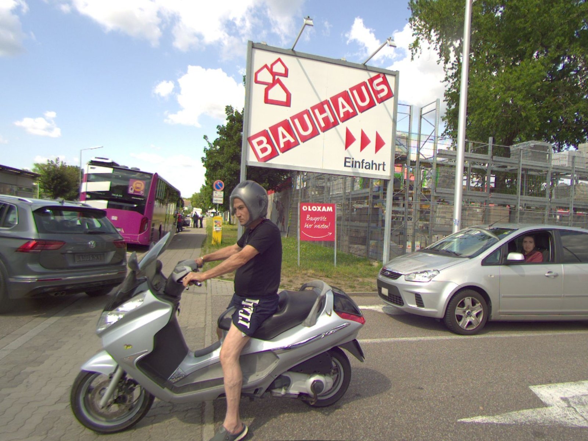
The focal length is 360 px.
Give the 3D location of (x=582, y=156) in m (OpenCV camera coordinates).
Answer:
(12.22, -2.63, 14.69)

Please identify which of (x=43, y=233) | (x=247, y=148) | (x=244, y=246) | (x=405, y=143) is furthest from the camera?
(x=405, y=143)

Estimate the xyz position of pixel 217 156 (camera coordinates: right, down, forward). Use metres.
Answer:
(-4.63, -3.76, 22.43)

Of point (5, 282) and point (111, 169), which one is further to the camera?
point (111, 169)

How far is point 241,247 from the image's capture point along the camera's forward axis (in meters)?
2.43

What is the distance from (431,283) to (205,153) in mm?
21713

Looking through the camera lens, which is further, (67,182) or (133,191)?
(67,182)

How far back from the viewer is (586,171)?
539 inches

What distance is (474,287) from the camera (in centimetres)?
505

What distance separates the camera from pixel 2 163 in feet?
118

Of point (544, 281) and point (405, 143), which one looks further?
point (405, 143)

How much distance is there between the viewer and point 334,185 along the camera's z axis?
51.3 feet

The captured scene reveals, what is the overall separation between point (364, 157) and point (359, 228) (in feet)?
11.7

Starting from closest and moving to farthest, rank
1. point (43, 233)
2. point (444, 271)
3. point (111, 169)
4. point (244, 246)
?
1. point (244, 246)
2. point (444, 271)
3. point (43, 233)
4. point (111, 169)

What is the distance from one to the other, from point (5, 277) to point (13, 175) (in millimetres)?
45128

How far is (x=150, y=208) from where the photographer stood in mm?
14586

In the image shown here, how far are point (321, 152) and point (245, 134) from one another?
2.02 metres

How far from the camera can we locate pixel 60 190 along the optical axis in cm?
4396

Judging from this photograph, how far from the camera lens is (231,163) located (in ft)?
73.0

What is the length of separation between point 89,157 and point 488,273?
46.4ft

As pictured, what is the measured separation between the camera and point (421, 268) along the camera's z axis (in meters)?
5.11

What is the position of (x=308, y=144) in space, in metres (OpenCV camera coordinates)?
(0.38, -1.89, 9.44)

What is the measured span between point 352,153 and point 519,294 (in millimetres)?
5746
